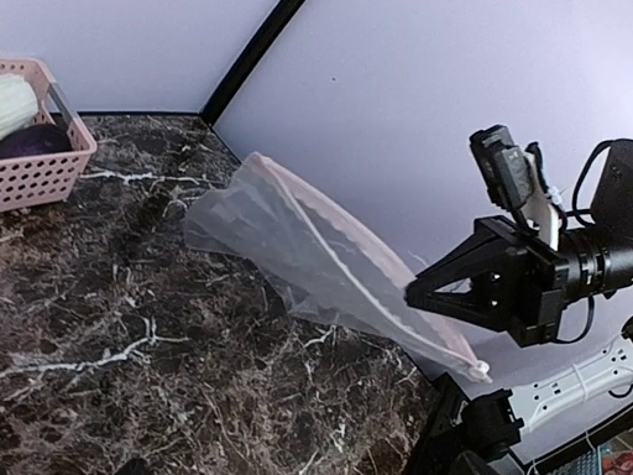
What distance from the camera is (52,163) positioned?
38.0cm

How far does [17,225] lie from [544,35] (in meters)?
0.791

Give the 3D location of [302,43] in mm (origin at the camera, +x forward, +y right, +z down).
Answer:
(770, -24, -377)

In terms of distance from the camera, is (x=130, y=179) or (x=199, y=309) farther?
(x=130, y=179)

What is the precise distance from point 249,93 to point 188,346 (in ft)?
1.916

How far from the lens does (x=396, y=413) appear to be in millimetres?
584

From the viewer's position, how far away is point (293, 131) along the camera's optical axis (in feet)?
2.668

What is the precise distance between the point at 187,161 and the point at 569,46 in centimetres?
66.4

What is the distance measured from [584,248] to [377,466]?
1.234 ft

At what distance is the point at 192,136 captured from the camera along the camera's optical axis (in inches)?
29.36

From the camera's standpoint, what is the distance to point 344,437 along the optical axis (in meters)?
0.489

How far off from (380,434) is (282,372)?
169 mm

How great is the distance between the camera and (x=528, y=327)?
0.260 meters

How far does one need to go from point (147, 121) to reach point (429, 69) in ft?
1.621

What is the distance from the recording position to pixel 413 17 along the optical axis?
0.669 metres

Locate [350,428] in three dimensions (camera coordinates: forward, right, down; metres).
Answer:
(0.506, 0.046, 0.244)

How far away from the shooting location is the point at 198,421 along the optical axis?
1.246 feet

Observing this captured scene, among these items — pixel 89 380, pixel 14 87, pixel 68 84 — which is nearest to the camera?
pixel 89 380

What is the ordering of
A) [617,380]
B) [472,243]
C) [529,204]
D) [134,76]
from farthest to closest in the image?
[134,76] > [617,380] > [472,243] > [529,204]

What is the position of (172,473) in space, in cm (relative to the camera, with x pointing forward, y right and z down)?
(32.3, -12.7, 21.0)

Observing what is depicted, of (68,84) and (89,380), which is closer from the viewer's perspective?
(89,380)

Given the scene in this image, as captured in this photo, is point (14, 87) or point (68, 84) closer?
point (14, 87)

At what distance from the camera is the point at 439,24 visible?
0.651m
